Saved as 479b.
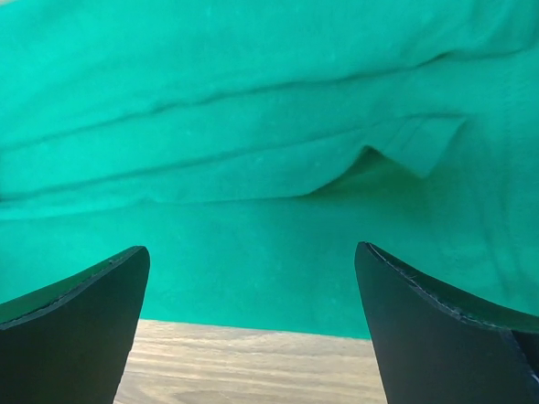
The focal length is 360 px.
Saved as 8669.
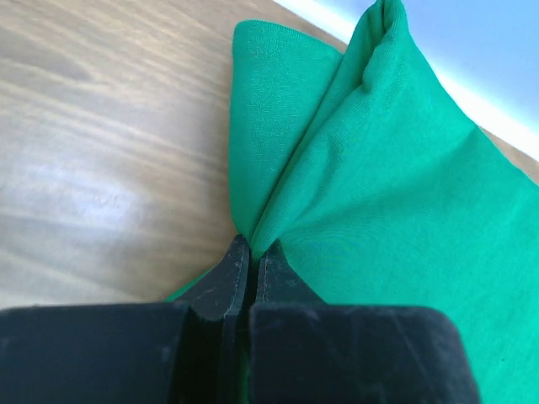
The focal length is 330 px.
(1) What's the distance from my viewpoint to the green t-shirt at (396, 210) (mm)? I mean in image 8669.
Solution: I'd estimate 183 mm.
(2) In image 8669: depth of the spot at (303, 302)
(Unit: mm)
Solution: 77 mm from the camera.
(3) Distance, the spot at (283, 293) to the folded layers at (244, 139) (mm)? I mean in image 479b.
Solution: Best guess: 97 mm.
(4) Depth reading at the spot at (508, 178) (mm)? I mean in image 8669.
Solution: Estimated at 210 mm.
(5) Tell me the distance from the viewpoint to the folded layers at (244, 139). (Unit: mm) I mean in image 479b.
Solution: Its depth is about 210 mm.
